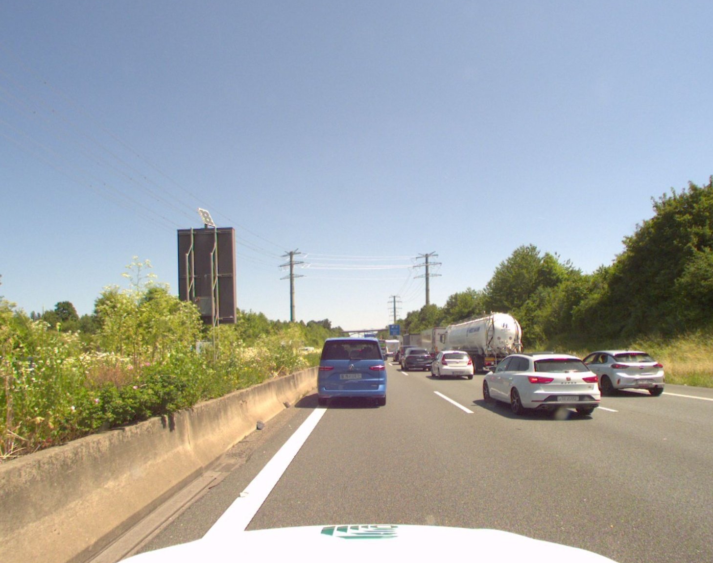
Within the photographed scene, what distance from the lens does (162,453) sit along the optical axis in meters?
5.12

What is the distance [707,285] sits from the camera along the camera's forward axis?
96.3ft

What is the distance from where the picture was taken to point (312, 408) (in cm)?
1226

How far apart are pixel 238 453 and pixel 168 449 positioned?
185 cm

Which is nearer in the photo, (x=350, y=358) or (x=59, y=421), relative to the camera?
(x=59, y=421)

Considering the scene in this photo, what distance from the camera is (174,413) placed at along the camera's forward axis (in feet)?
18.2

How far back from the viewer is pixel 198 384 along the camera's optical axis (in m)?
6.51

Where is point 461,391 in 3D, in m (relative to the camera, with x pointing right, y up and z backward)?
(3.76, -3.93, -16.66)

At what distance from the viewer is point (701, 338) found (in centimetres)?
2661

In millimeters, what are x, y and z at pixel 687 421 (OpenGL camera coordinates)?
(6702, -2799, -9373)

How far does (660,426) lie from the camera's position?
28.8 feet

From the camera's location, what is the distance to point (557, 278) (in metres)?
62.6

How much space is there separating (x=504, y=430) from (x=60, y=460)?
7.21 meters

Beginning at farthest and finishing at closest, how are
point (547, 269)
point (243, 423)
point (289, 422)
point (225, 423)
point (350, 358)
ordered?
point (547, 269) → point (350, 358) → point (289, 422) → point (243, 423) → point (225, 423)

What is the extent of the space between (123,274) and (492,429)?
22.2 feet

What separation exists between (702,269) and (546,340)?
22.7 meters

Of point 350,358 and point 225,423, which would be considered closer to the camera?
point 225,423

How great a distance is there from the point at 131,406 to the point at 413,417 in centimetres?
688

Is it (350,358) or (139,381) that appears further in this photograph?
(350,358)

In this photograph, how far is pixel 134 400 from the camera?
4618 mm

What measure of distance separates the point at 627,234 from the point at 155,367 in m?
41.4

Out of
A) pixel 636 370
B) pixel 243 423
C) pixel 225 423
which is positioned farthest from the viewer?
pixel 636 370

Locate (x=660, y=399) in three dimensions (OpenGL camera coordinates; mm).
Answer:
(8732, -3368, -13378)
